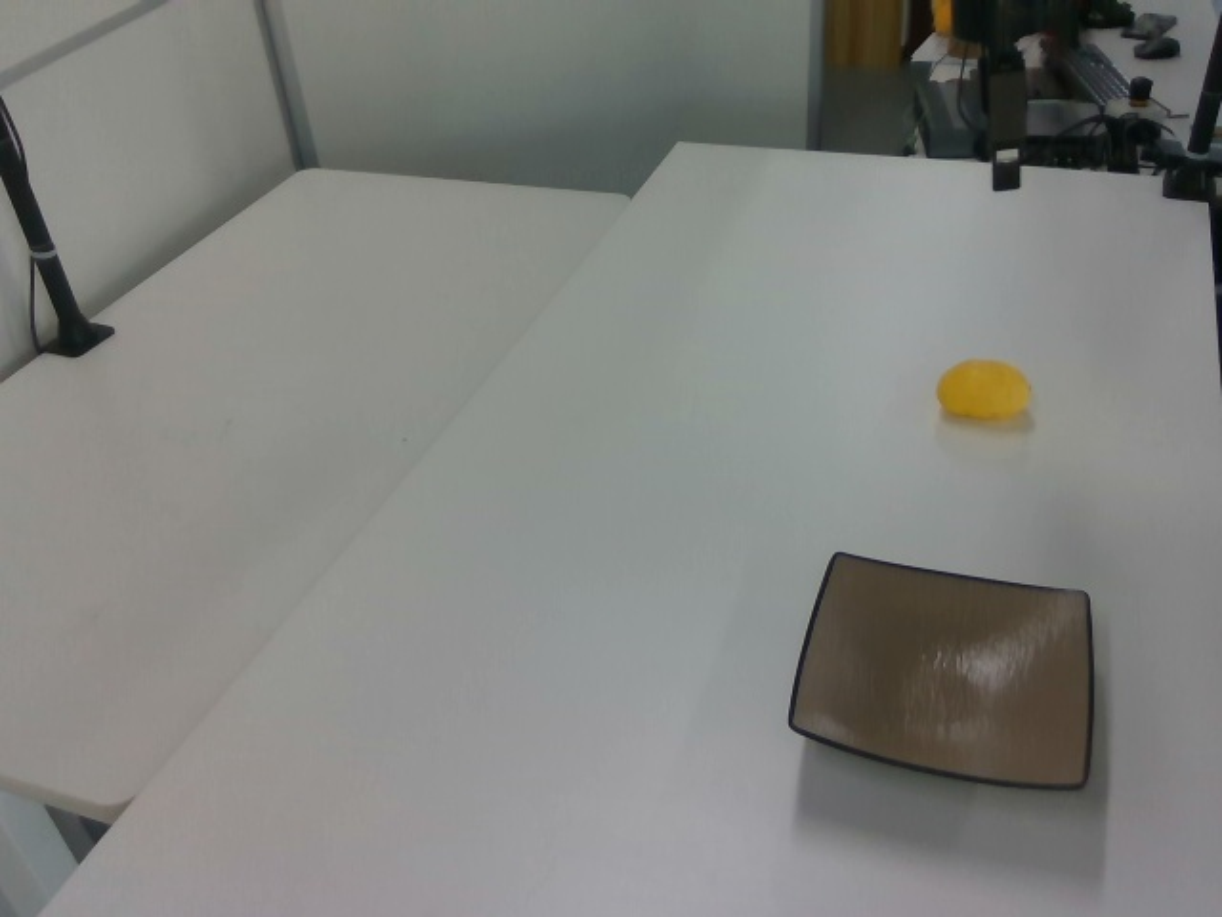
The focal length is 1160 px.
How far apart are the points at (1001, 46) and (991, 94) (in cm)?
4.3
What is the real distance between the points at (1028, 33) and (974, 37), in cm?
3.9
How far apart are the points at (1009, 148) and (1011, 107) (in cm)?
3.9
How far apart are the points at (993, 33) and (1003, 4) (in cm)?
2.2
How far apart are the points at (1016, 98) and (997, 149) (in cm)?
4.8
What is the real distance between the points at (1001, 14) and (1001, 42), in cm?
2.1
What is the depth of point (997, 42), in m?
0.90
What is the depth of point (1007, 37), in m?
0.90
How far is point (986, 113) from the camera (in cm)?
92.7
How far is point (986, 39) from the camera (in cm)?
90.4
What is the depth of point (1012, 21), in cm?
89.2
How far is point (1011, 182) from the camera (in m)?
0.94
